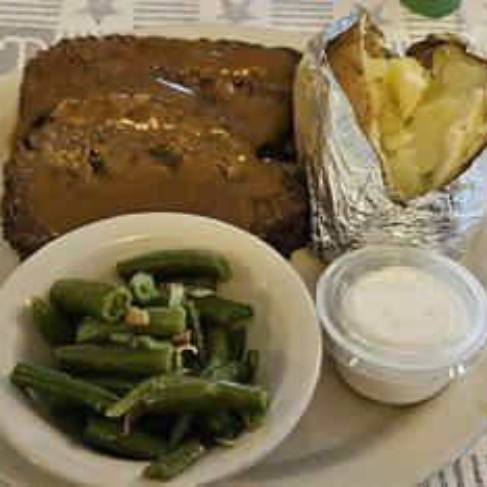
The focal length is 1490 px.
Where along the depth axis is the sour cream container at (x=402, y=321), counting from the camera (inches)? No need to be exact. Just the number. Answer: 22
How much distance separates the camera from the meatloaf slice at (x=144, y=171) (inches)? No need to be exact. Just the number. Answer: 23
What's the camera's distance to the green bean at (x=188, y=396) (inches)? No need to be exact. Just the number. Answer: 20
